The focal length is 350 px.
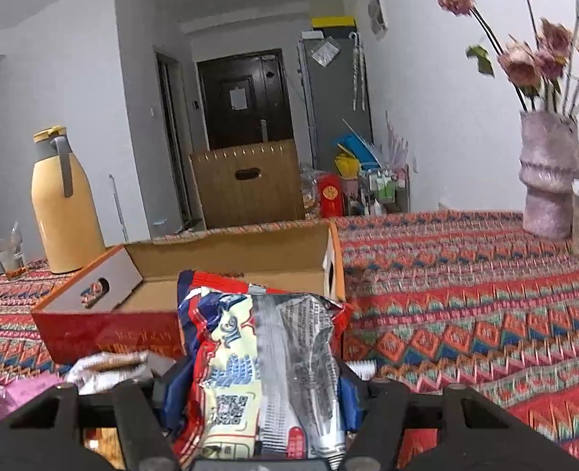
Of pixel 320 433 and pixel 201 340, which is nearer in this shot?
pixel 320 433

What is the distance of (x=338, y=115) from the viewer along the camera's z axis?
116.34 inches

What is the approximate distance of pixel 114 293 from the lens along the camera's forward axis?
0.448m

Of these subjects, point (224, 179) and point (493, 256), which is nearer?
point (493, 256)

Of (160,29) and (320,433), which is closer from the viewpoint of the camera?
(320,433)

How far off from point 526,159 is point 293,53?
4.462m

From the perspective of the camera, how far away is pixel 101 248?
2.252ft

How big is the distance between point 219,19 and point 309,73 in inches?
84.79

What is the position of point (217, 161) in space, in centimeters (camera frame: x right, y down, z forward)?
(-25.8, -27.2, 124.6)

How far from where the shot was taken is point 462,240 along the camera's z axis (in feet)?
1.845

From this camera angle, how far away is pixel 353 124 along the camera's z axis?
2976mm

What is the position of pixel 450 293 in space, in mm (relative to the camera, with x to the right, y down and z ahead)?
(196, 65, 390)

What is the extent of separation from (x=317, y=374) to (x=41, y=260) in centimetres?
92.3

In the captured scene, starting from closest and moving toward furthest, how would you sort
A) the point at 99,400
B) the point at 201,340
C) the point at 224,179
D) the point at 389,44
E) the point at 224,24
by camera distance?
the point at 99,400, the point at 201,340, the point at 224,179, the point at 389,44, the point at 224,24

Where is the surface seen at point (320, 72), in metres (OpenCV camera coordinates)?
(0.291, -1.439, 2.846)

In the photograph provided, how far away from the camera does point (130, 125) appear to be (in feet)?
8.558

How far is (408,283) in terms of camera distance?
43.1 centimetres

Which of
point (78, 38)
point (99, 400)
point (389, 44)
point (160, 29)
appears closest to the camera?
point (99, 400)

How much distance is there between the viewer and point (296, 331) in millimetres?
116

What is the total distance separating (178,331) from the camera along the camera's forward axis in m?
0.279

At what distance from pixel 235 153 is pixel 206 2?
3.588 m

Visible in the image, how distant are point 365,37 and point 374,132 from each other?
2.726 ft
